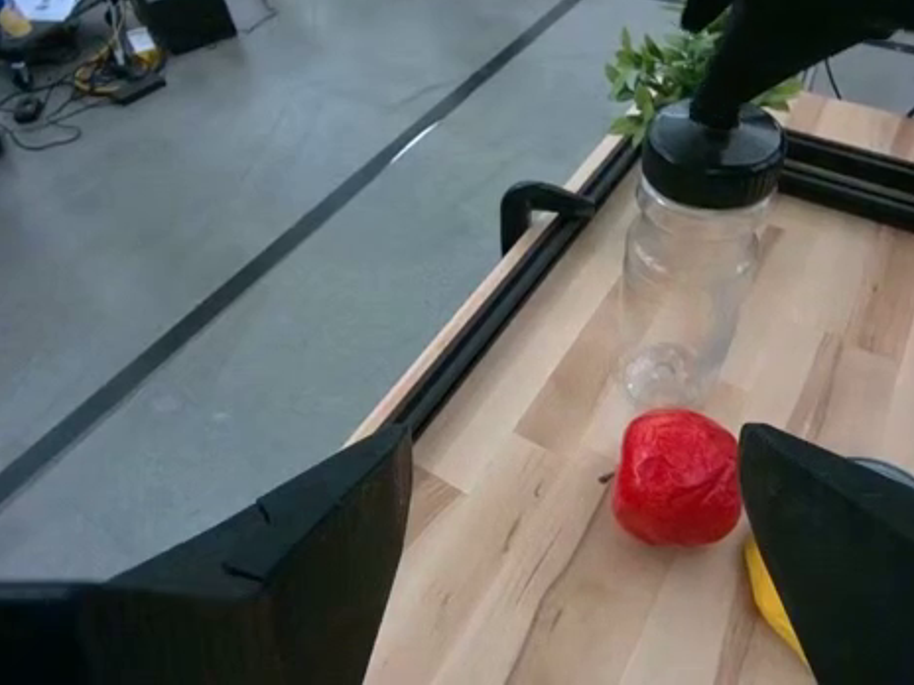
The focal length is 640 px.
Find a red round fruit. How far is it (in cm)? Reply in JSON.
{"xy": [676, 489], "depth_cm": 33.7}
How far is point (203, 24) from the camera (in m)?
2.630
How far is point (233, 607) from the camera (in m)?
0.053
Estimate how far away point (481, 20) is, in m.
2.729
